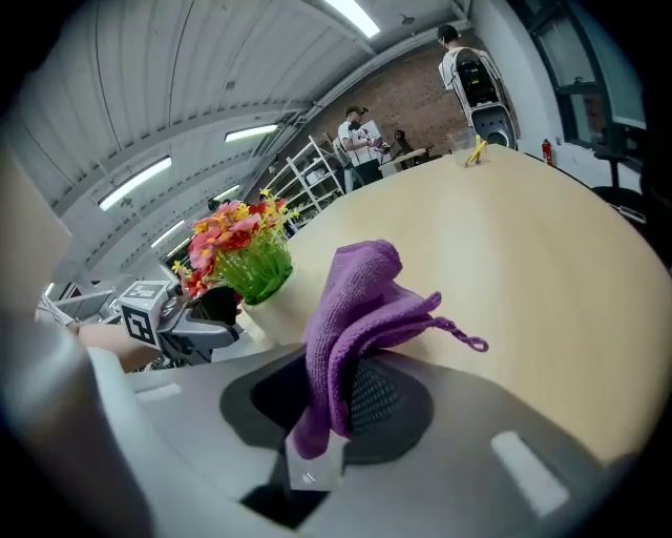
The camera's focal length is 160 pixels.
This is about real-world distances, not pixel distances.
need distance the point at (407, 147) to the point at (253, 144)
Somewhere around 4.32 metres.
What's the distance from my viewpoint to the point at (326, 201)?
Estimated at 5.00 metres.
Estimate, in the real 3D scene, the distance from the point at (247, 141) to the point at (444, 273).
Estimated: 5.39 metres.
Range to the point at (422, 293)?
Close to 0.19 metres.
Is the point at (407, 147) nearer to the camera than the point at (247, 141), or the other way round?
The point at (407, 147), it seems.
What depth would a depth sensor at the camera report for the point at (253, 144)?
Maybe 3.85 metres.
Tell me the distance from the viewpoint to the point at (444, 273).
Somewhere near 0.19 metres.
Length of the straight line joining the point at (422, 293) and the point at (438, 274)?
Close to 0.04 metres.
